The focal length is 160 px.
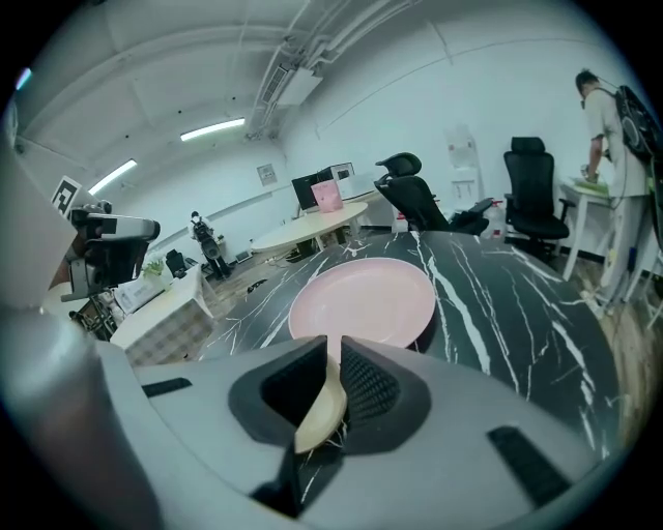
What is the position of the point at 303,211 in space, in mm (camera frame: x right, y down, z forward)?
(-454, -754, 2246)

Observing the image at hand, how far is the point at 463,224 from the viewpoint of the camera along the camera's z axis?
3.261 feet

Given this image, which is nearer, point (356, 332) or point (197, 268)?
point (356, 332)

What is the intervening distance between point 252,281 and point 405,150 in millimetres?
3050

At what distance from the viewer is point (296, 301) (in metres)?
0.297

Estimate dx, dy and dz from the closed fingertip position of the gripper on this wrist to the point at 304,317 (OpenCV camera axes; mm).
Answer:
(-46, 46, 166)

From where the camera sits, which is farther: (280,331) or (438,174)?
(438,174)

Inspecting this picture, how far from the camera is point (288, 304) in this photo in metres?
0.356

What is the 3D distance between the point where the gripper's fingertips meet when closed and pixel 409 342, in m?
0.112

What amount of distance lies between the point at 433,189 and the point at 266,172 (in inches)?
164.44

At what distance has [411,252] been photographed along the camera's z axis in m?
0.392

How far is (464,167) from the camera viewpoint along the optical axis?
3.786ft

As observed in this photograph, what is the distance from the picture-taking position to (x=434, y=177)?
1.522 metres

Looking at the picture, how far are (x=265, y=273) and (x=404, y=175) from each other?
2583 mm

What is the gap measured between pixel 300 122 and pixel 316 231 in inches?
139.55

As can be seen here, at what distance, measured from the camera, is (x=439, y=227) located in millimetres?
852

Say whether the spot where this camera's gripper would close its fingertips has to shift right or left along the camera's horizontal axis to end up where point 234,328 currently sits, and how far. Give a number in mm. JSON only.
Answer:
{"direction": "left", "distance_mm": 232}

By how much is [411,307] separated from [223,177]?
490.6cm

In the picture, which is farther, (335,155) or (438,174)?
(335,155)

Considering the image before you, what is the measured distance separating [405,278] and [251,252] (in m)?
4.651

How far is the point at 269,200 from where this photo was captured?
13.675ft

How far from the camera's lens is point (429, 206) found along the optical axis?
75.7 cm

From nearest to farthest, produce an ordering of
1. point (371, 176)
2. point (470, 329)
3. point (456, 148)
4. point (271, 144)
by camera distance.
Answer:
point (470, 329), point (456, 148), point (371, 176), point (271, 144)

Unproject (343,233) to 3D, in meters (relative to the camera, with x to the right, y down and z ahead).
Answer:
(0.090, -0.267, 1.428)

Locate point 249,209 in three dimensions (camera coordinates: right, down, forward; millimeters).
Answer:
(-2352, -1472, 3949)

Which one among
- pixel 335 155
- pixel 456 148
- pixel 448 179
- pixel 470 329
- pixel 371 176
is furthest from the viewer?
pixel 335 155

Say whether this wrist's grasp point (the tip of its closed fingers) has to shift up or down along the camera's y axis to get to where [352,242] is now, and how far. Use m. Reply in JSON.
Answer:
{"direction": "up", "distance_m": 0.127}
